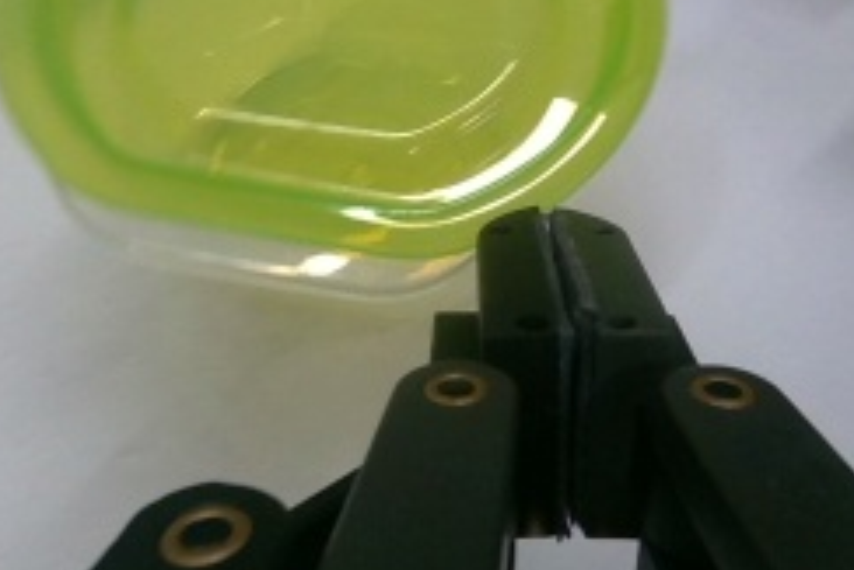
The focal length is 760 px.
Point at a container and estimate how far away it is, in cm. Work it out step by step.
Position in the image: (330, 47)
Edges: (1, 92), (649, 92)
Size in pixels = 649 − 1 = 648 px
Real size ≈ 14.9 cm
Distance from the camera = focal length × real size ÷ size in pixels = 760 × 14.9 ÷ 648 = 17.5 cm
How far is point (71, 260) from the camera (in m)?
0.160
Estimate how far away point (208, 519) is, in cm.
6.3
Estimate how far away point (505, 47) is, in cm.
18.7
